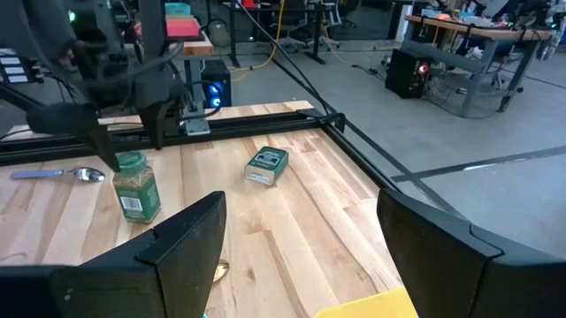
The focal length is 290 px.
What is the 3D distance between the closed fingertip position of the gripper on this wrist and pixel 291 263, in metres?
0.311

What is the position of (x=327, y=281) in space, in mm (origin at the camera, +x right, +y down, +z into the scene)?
(60, 161, 373)

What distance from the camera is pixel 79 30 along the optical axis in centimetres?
27.9

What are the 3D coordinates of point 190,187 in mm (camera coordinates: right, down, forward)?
(-164, 54, 519)

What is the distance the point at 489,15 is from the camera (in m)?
2.869

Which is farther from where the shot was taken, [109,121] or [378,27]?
[378,27]

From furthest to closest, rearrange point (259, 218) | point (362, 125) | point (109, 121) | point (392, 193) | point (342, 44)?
point (342, 44)
point (362, 125)
point (109, 121)
point (259, 218)
point (392, 193)

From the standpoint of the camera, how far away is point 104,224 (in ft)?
1.429

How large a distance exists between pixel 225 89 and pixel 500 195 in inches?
83.64

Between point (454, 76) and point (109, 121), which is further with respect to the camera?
point (454, 76)

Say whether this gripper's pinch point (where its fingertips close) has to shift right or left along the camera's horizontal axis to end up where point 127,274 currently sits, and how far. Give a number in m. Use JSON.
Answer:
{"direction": "left", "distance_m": 0.038}

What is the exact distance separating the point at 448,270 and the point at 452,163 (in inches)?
100.80

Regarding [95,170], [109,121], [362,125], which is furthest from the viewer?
[362,125]

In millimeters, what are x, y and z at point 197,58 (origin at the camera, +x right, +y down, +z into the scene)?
(-445, -525, 1522)

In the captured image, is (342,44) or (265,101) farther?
(342,44)

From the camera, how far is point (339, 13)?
512.6 centimetres

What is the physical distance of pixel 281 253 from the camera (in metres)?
0.407

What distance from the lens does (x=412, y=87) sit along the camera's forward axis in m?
3.386

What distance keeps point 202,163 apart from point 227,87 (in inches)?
71.49

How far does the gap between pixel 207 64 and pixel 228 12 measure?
2639 millimetres

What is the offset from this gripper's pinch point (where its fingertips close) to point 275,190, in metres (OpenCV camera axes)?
(-0.022, 0.041, 0.416)

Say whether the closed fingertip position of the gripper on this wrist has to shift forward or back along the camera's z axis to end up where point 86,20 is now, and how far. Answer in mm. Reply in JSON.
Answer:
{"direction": "forward", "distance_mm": 174}

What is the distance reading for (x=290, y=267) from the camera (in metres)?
0.389

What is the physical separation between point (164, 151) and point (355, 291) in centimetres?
46.8

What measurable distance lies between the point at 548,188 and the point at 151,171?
105.00 inches

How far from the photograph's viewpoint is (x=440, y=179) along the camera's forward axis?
6.825 ft

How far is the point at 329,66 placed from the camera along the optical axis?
4.546m
